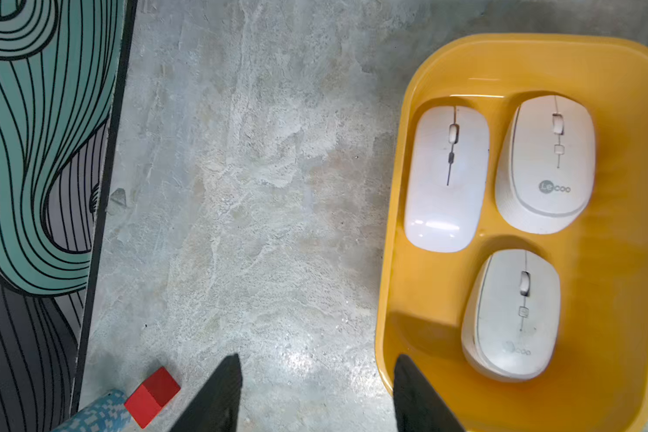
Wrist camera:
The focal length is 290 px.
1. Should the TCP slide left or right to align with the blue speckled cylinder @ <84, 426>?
Looks like left.
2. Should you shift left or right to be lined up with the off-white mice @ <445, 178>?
Right, judging by the image.
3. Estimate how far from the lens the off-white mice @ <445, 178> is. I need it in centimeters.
22.0 cm or so.
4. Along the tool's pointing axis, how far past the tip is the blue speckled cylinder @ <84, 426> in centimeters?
9.5 cm along the approach axis.
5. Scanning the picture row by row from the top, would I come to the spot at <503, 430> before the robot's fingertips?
No.
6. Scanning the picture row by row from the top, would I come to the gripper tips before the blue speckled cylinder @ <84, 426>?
Yes.
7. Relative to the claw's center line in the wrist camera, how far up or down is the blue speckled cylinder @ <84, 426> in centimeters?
Roughly 21.8 cm down.
